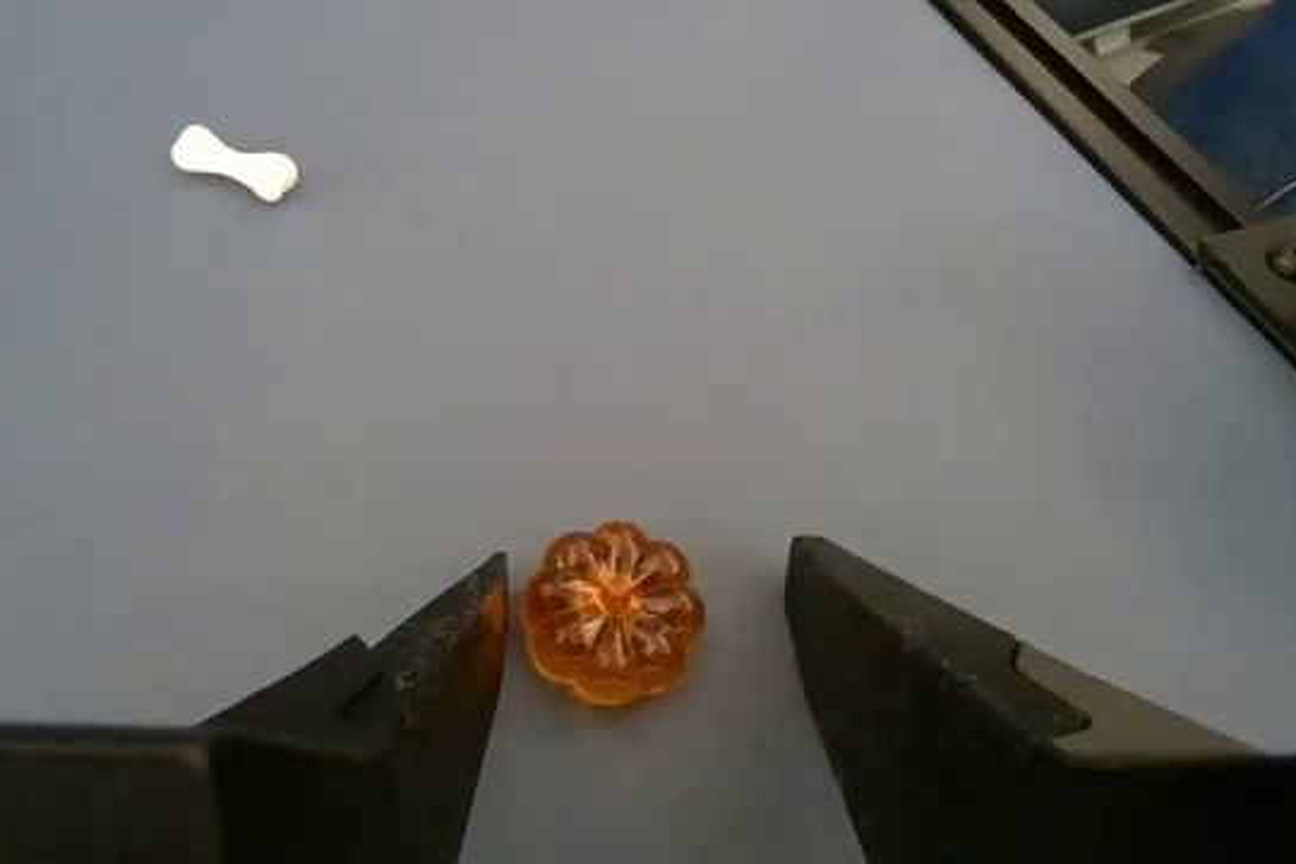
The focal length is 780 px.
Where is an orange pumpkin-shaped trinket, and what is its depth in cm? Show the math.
Position in the image: (615, 615)
Edges: (533, 573), (690, 657)
Size in the image = sqrt((690 - 533)**2 + (657 - 573)**2) = 178 px
Actual size ~ 2.2 cm
Distance = focal length * actual size / size in the image = 780 * 2.2 / 178 = 9.6 cm
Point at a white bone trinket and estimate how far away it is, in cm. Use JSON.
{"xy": [236, 164], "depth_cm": 14.5}
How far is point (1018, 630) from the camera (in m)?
0.104
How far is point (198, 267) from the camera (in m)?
0.136
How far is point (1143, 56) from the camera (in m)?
0.169
